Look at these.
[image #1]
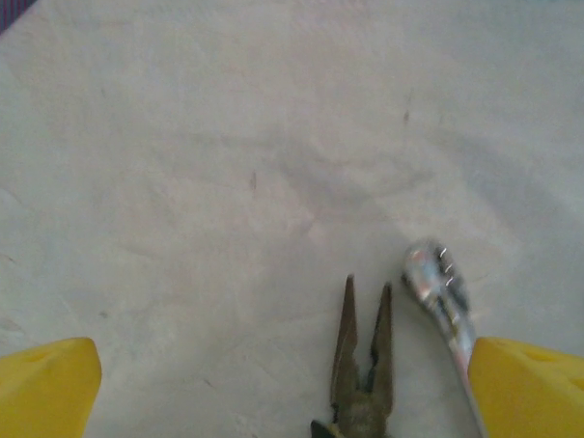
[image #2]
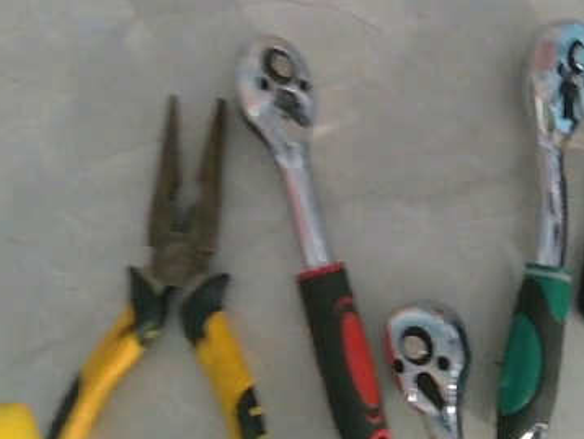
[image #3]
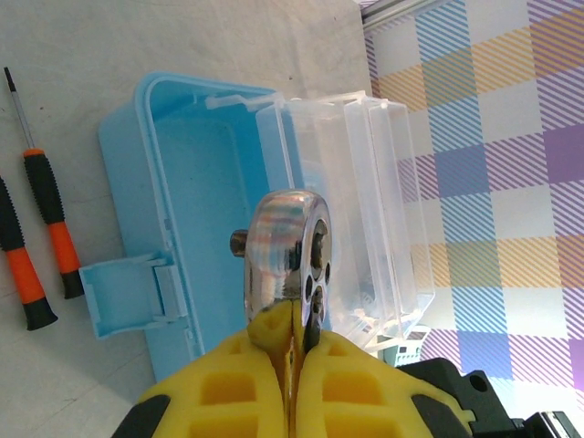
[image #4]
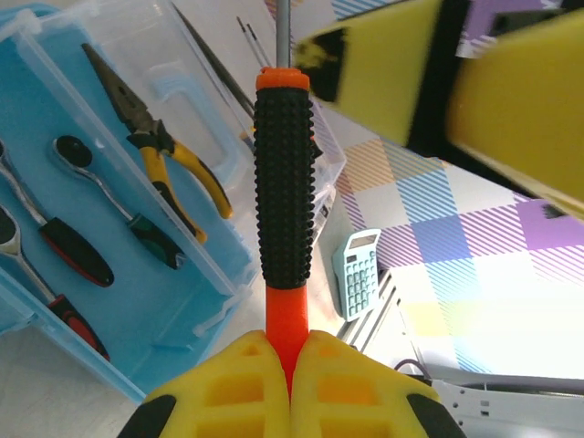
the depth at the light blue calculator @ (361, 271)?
About 61.0 centimetres
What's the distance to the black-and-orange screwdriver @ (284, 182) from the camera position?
About 7.6 centimetres
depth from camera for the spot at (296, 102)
About 7.3 centimetres
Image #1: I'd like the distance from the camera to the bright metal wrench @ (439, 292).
About 16.3 centimetres
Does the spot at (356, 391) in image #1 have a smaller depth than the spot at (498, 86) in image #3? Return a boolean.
True
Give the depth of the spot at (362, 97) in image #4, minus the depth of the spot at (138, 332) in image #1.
-2.7 centimetres
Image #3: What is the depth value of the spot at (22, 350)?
About 21.0 centimetres
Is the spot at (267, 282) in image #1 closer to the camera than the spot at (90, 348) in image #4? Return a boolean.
True
